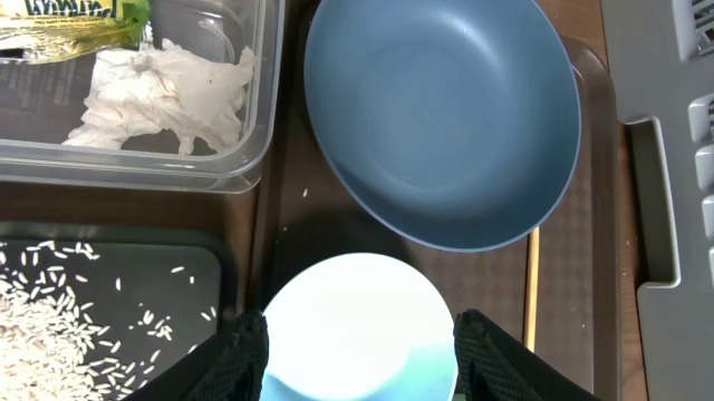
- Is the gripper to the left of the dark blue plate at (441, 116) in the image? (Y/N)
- Y
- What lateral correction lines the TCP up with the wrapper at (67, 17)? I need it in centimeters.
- 14.7 centimeters left
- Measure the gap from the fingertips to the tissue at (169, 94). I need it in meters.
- roughly 0.154 meters
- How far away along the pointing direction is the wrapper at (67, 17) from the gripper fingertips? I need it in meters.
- roughly 0.132 meters
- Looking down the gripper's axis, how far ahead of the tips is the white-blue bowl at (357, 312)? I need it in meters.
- roughly 0.110 meters
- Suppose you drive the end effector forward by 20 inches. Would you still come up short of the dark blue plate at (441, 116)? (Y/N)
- N
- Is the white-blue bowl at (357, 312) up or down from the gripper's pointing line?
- down
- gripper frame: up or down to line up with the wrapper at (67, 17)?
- up
